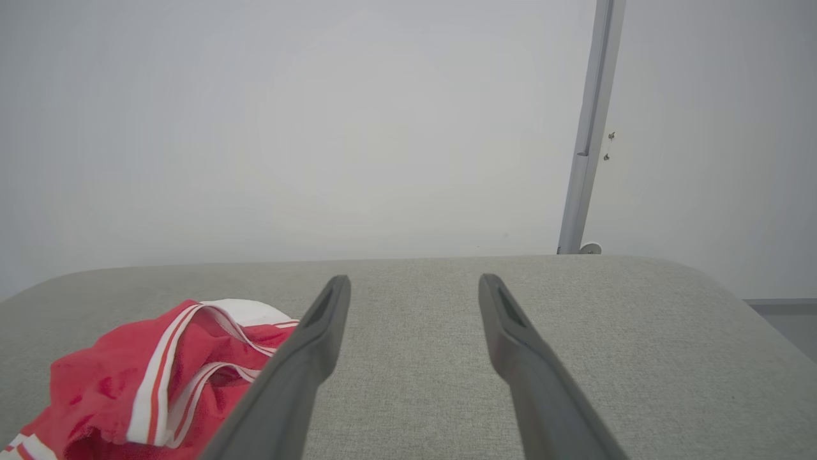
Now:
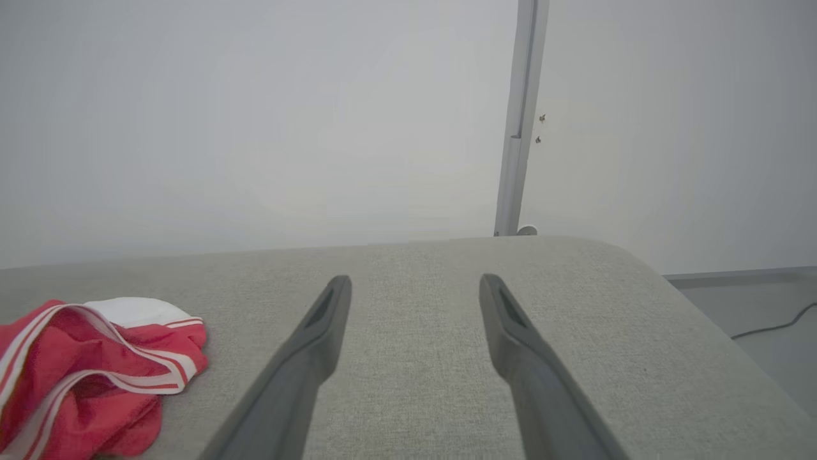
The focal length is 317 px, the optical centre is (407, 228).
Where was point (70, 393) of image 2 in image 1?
[208, 381]
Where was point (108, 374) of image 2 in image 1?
[236, 367]
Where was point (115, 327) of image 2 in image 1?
[238, 325]
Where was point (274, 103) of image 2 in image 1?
[352, 126]
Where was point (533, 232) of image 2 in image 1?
[597, 250]
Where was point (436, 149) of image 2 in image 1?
[501, 167]
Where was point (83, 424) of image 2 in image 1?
[220, 408]
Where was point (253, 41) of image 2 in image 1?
[337, 71]
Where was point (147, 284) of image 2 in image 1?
[245, 288]
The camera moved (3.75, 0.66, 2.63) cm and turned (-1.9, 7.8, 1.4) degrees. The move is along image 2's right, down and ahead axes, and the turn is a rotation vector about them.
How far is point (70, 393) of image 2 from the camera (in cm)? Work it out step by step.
In image 1: (208, 381)
Lens distortion: too large to triangulate
Depth ≈ 18.8 cm
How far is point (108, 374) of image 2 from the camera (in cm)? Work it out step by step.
In image 1: (236, 367)
Lens distortion: too large to triangulate
Depth ≈ 20.9 cm
